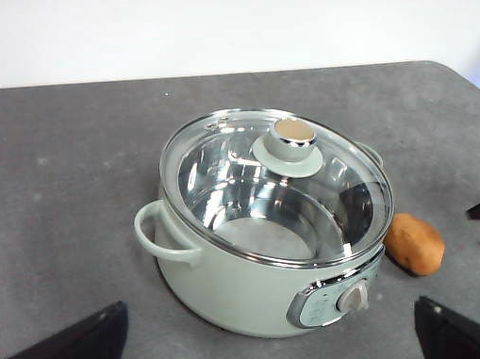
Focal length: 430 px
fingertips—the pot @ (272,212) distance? 17.1 in
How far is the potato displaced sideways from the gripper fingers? Right by 7.1 in
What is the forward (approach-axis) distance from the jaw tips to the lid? 16.2 in
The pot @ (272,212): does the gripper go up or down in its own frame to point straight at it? Down
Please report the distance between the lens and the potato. 21.4 in
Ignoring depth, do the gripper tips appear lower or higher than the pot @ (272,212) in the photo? Lower
